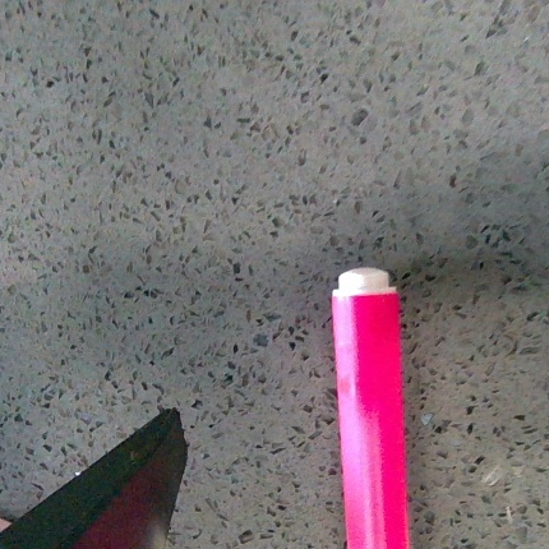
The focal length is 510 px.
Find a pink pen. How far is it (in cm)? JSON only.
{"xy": [364, 300], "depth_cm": 11.5}
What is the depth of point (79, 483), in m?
0.08
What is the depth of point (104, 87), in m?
0.14
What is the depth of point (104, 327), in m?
0.14
